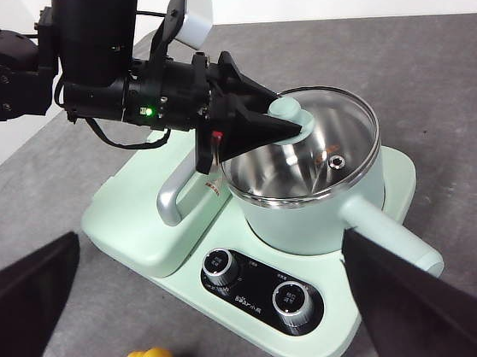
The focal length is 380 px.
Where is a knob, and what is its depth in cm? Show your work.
Location: (219, 266)
Endpoints: (211, 250), (228, 284)
Span in pixels = sqrt((228 - 211)^2 + (284 - 250)^2) = 38 px
Real span ≈ 3.8 cm
Distance from the camera = focal length * real span / span in pixels = 380 * 3.8 / 38 = 38.0 cm
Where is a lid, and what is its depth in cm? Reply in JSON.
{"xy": [324, 172], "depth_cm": 35.8}
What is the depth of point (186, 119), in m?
0.33
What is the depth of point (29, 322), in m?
0.10
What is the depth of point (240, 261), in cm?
40.7
